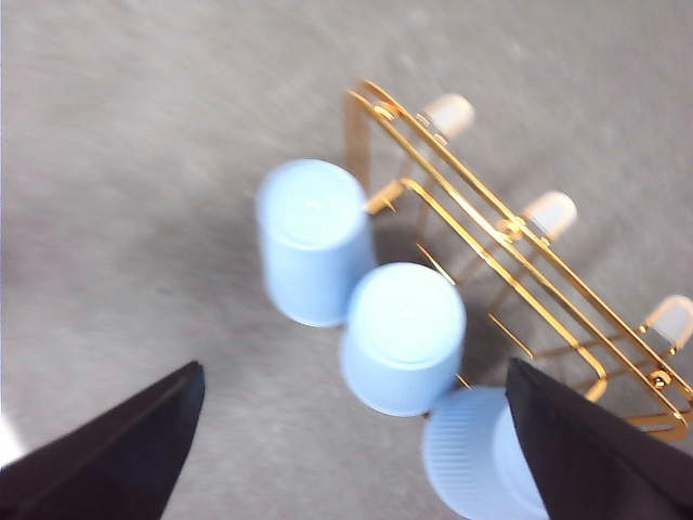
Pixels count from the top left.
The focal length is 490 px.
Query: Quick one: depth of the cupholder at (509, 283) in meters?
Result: About 0.405 m.
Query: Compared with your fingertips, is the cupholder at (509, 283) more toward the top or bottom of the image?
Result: Top.
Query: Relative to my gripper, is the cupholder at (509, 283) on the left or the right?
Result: Right.
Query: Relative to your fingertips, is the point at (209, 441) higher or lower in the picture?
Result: Lower.
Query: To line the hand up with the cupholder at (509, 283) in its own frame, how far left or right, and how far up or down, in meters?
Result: Right 0.128 m and down 0.094 m.
